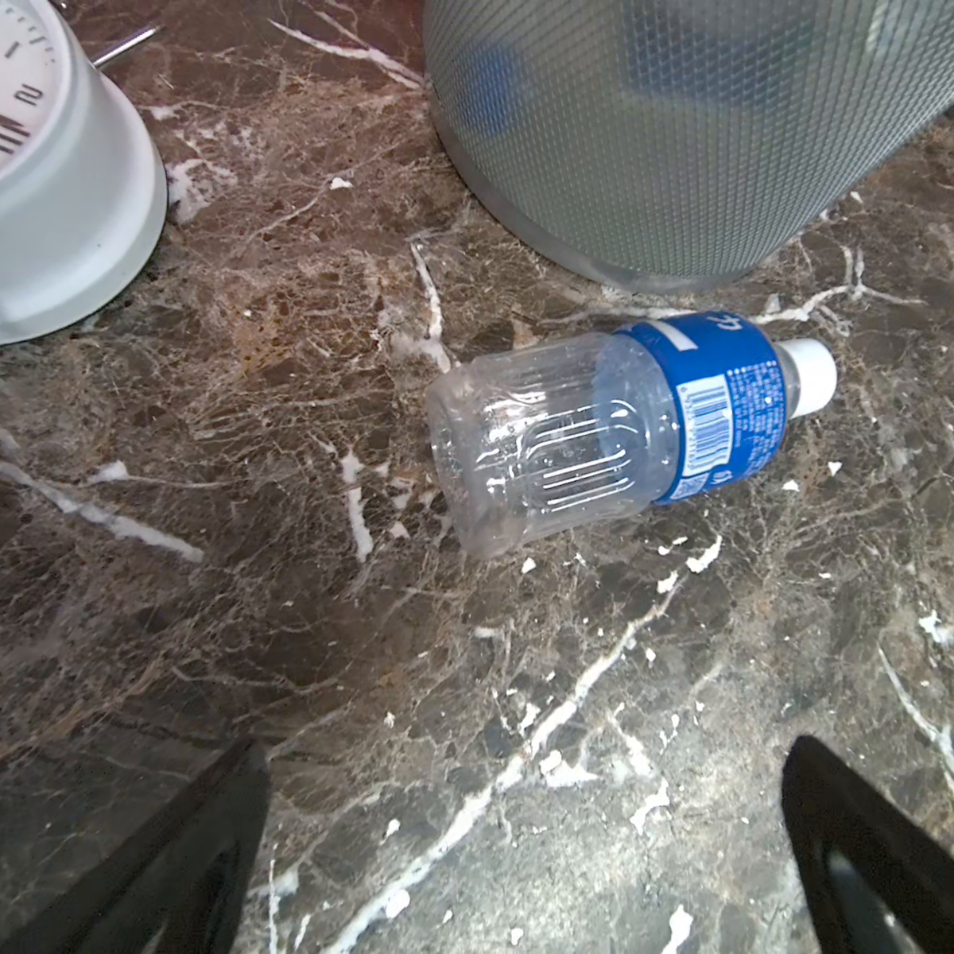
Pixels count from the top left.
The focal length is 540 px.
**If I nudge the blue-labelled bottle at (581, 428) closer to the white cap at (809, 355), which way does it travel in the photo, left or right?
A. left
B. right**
B

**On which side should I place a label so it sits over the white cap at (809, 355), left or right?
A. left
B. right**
B

